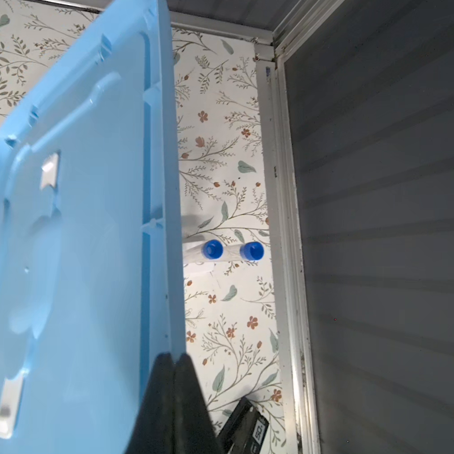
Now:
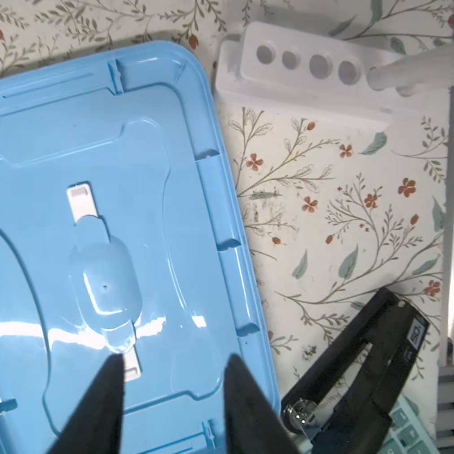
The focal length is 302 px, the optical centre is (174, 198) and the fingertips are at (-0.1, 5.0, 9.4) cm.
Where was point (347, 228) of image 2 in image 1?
[216, 353]
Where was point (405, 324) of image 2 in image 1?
[252, 424]
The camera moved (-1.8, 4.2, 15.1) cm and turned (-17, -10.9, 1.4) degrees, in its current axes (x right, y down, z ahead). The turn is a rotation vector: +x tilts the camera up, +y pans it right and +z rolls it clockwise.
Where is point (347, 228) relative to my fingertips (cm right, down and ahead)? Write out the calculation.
In image 1: (216, 353)
Lens distortion: small
With the camera's turn undone = (216, 353) rotated by (17, 10.9, -1.4) degrees = (273, 255)
Parallax in x = 273 - 347 = -74 px
Pixels from centre = 273 - 174 = 99 px
Depth = (focal length × move right - pixels from centre × move ahead) / parallax = (302 × (-1.8) - 99 × 15.1) / (-74) = (-543.6 - 1494.9) / (-74) = -2038.5 / (-74) = 27.5 cm
Right of the camera ≈ 15.9 cm
Down from the camera ≈ 2.6 cm
From the fingertips = (right, down, depth) - fingertips = (15.9, 2.6, 27.5) - (-0.1, 5.0, 9.4) = (16.0, -2.4, 18.1) cm
Would closing now pinch that exact spot? no
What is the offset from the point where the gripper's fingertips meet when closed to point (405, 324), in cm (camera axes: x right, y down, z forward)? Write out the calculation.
In image 1: (252, 424)
Lens distortion: small
With the camera's turn undone = (252, 424) rotated by (17, 10.9, -1.4) degrees = (304, 314)
Parallax in x = 304 - 405 = -101 px
Pixels from centre = 304 - 174 = 130 px
Depth = (focal length × move right - pixels from centre × move ahead) / parallax = (302 × (-1.8) - 130 × 15.1) / (-101) = (-543.6 - 1963) / (-101) = -2506.6 / (-101) = 24.8 cm
Right of the camera ≈ 19.1 cm
Down from the camera ≈ 9.7 cm
From the fingertips = (right, down, depth) - fingertips = (19.1, 9.7, 24.8) - (-0.1, 5.0, 9.4) = (19.2, 4.7, 15.4) cm
Would closing now pinch that exact spot? no
